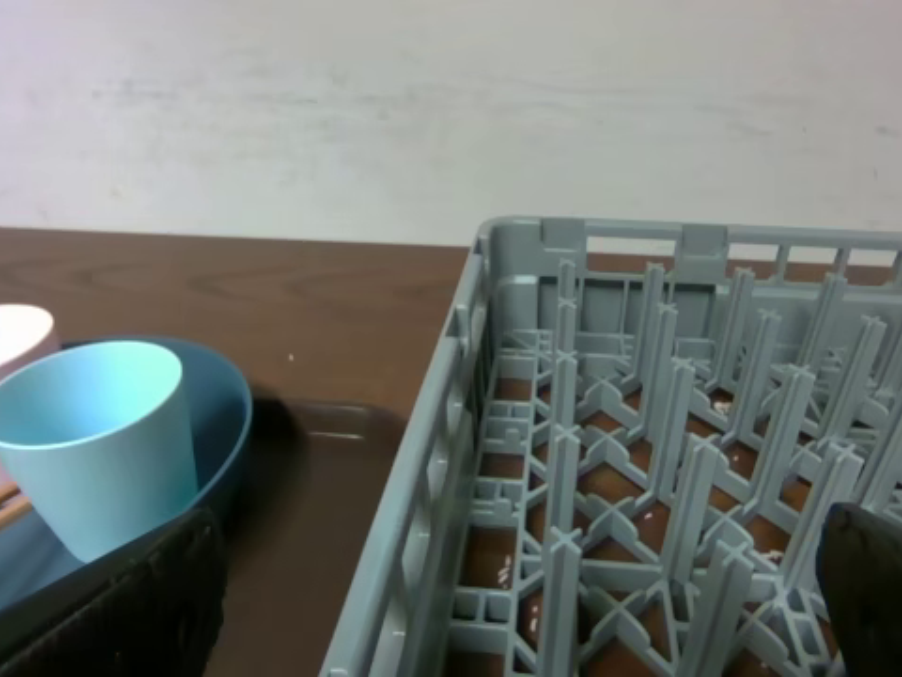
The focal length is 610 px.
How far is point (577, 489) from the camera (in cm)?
31.6
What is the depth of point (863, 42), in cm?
49.1
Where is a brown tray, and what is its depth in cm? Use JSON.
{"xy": [322, 444], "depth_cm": 36.1}
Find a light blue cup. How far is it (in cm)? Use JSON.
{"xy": [81, 422], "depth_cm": 28.0}
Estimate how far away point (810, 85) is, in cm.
51.1
